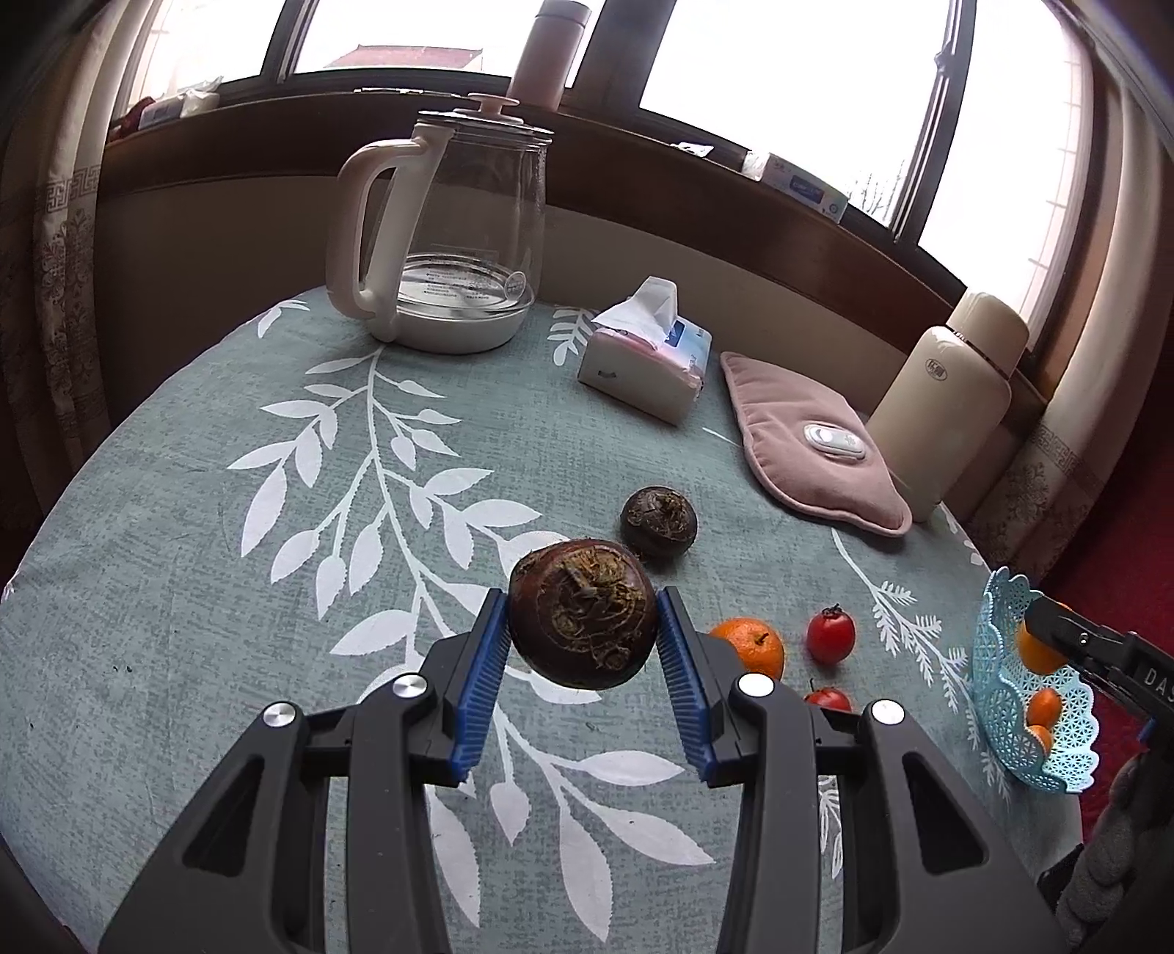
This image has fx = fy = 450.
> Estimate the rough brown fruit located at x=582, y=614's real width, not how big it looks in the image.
3.8 cm
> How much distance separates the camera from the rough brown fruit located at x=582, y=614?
10.7 cm
